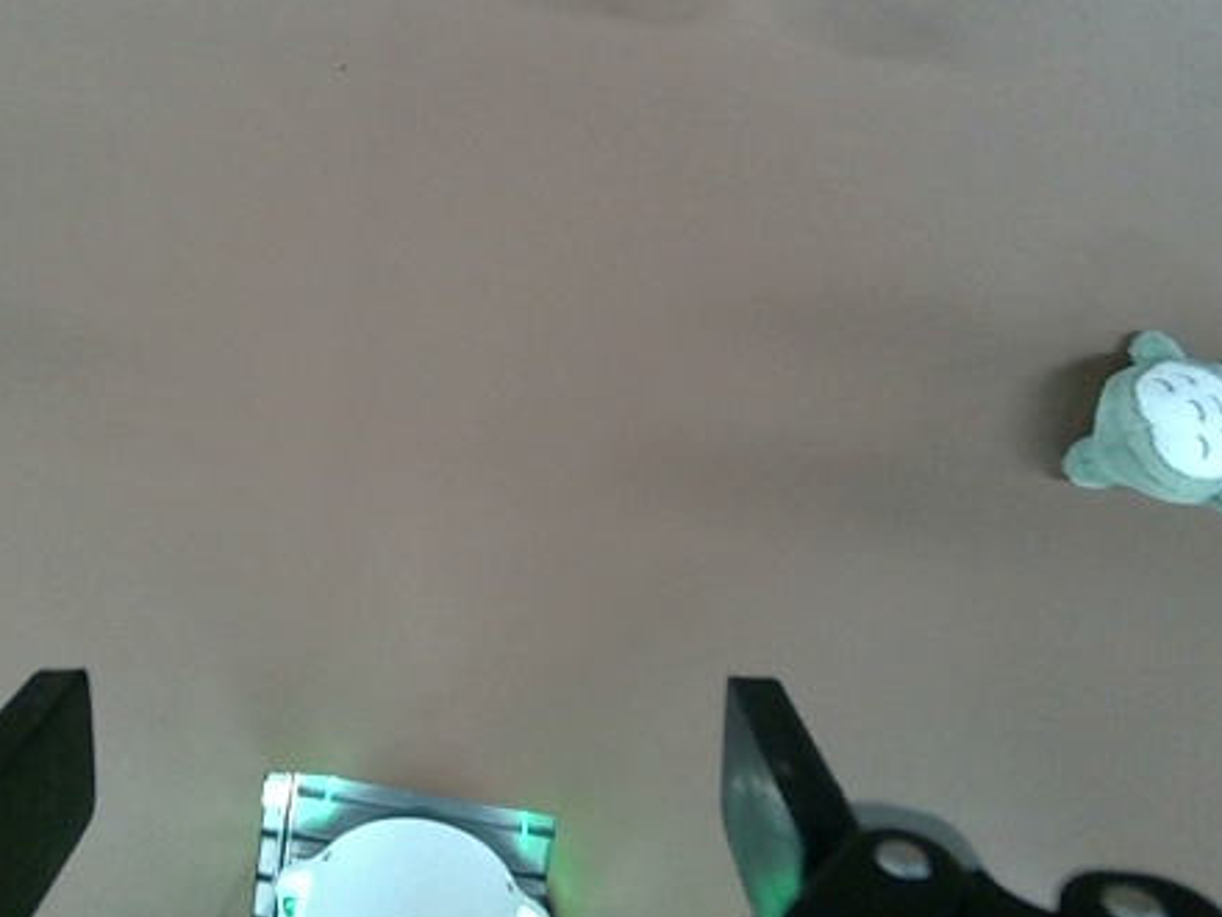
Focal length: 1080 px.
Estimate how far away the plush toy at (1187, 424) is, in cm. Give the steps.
True span ~ 7.4 cm
Opposite edges: (1169, 501), (1202, 363)
Span in pixels = sqrt((1202 - 1169)**2 + (501 - 363)**2) = 142 px
Depth = focal length * true span / span in pixels = 1080 * 7.4 / 142 = 56.3 cm
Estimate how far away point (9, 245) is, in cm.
61.7
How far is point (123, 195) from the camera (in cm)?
60.3
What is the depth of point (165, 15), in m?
0.572
